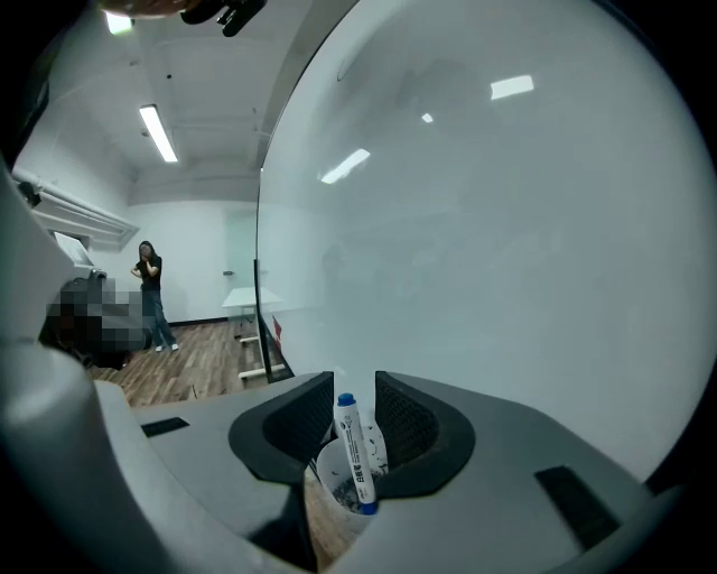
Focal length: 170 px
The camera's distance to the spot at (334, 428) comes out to 19.3 cm.
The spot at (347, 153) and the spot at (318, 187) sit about 6.8 cm from each other.
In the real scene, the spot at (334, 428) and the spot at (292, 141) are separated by 55.3 cm, point to point.
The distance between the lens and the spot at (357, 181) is 13.2 cm.
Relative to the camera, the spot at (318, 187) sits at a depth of 19.5 cm.
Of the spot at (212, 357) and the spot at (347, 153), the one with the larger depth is the spot at (212, 357).
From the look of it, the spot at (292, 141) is 30.3 cm from the camera.
